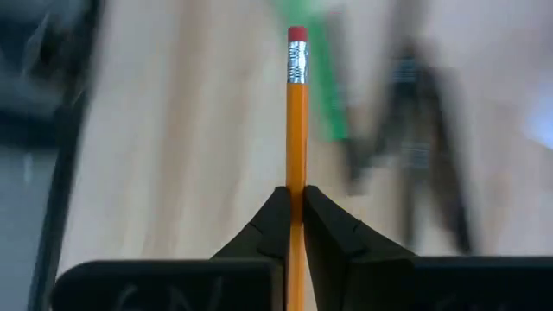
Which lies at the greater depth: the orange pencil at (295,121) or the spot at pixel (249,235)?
The orange pencil at (295,121).
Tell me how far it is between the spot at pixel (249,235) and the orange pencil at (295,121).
45 millimetres.
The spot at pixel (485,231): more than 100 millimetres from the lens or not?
Yes.
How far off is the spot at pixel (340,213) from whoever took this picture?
80 millimetres.
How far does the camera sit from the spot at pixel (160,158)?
226 millimetres.
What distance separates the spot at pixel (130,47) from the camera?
237 millimetres.
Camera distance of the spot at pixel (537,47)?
204 millimetres.
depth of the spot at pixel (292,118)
98 millimetres.
